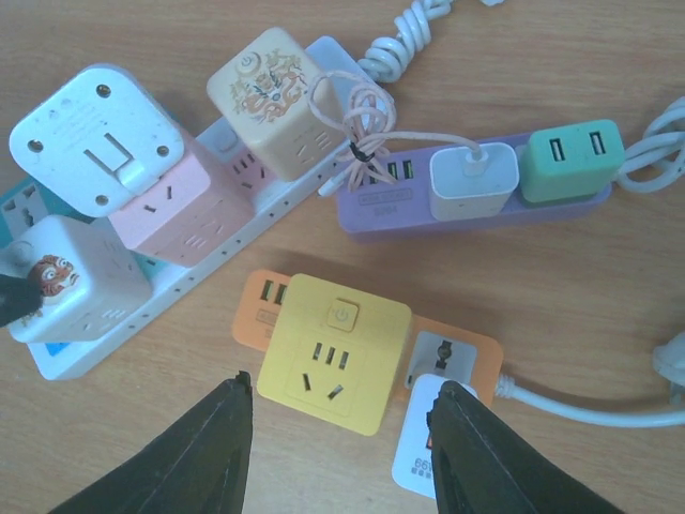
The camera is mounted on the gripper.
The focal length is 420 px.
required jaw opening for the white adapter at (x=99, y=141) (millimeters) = 66
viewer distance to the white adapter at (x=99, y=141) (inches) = 8
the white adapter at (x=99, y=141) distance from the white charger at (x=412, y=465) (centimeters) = 20
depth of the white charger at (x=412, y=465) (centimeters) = 18
